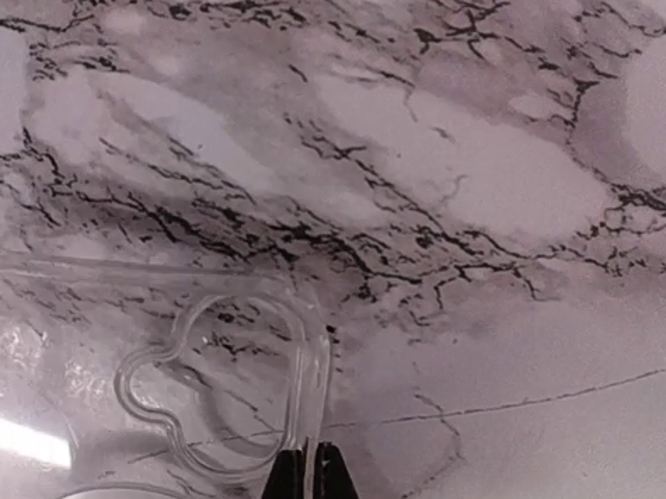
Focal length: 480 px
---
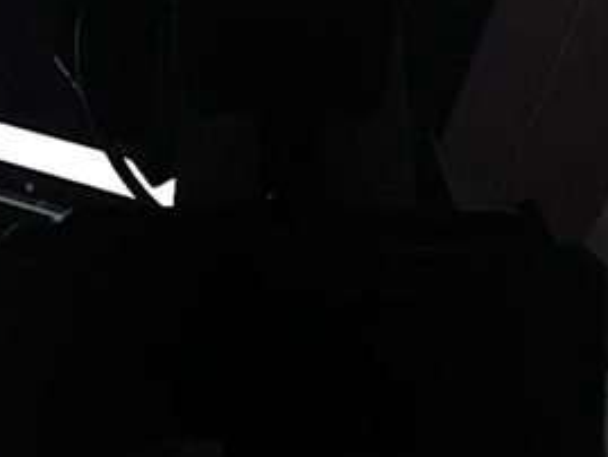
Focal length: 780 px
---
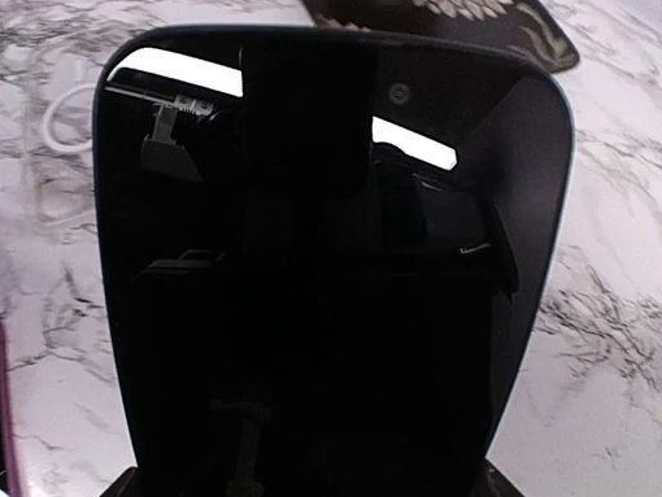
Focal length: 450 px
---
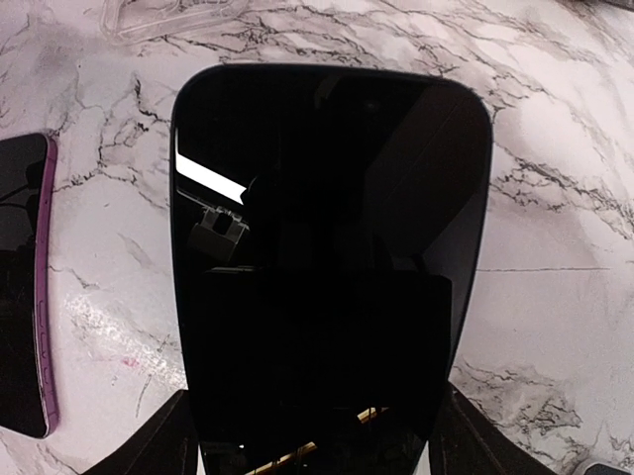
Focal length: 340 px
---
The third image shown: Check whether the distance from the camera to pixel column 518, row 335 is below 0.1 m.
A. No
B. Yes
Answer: B
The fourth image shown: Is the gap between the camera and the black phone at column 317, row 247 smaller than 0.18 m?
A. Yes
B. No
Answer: A
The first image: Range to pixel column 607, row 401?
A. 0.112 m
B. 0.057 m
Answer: A
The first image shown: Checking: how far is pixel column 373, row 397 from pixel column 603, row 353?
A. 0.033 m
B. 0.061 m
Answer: B
